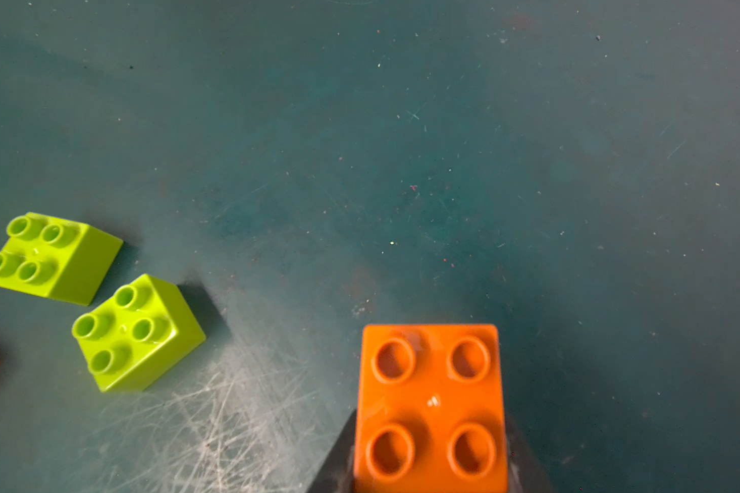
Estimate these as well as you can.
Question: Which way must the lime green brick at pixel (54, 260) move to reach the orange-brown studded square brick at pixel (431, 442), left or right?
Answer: Right.

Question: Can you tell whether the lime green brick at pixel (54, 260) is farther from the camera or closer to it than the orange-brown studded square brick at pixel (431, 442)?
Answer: Farther.

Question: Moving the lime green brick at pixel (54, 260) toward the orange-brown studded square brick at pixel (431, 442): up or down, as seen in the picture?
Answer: Down.

